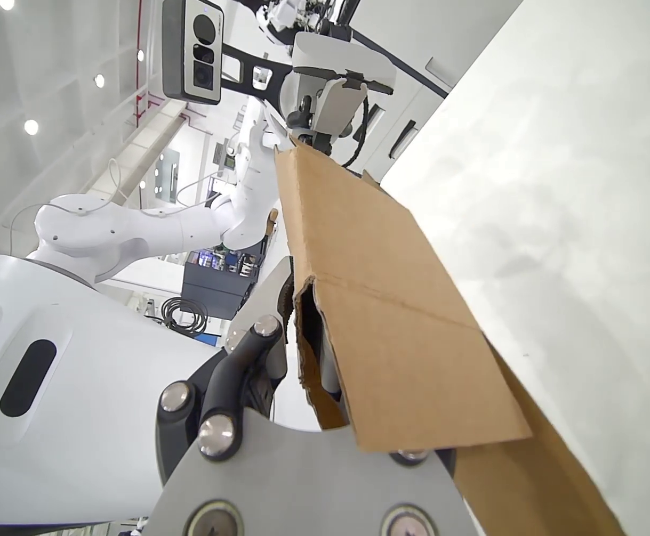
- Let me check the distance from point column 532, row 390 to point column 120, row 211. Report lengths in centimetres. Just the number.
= 60.3
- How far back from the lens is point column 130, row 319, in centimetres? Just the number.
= 31.2
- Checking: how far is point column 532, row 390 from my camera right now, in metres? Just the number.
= 0.253
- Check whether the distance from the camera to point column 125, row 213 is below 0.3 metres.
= no
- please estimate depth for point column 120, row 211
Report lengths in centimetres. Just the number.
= 39.6
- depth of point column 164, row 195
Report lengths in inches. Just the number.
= 242.7
